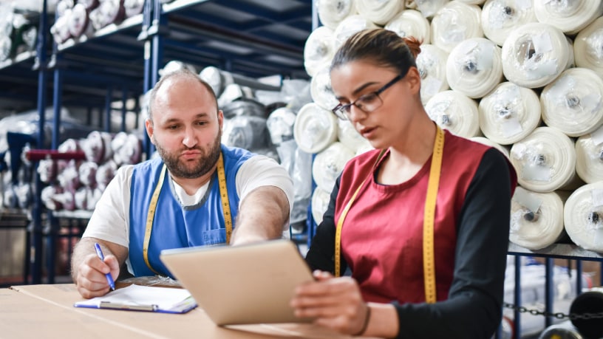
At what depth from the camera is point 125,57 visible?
5727mm

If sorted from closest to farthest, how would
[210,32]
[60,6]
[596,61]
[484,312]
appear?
[484,312]
[596,61]
[210,32]
[60,6]

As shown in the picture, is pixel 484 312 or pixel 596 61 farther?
pixel 596 61

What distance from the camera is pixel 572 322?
9.27 ft

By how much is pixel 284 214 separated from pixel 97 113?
808cm

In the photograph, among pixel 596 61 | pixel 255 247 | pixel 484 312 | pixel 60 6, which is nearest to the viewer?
pixel 255 247

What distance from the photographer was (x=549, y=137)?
2.07 m

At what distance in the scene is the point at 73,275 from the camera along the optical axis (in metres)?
1.82

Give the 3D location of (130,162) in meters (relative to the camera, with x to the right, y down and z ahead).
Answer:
(-1.44, -0.06, 4.52)

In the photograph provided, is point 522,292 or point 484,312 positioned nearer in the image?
point 484,312

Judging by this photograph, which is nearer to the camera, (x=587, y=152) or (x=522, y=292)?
(x=587, y=152)

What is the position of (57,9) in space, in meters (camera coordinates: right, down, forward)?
(-2.41, -1.58, 5.29)

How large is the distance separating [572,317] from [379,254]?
1.64m

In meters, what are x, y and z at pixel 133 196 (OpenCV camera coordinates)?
(-0.66, 0.11, 2.12)

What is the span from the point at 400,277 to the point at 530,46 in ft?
3.85

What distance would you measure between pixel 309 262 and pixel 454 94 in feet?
3.65

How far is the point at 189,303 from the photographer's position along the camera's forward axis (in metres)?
1.40

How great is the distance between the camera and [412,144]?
1.47m

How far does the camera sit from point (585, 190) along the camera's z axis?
2.00 metres

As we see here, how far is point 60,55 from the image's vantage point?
538cm

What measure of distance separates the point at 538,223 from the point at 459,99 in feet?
1.97

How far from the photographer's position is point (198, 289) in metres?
1.10

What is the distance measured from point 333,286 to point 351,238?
0.58 metres
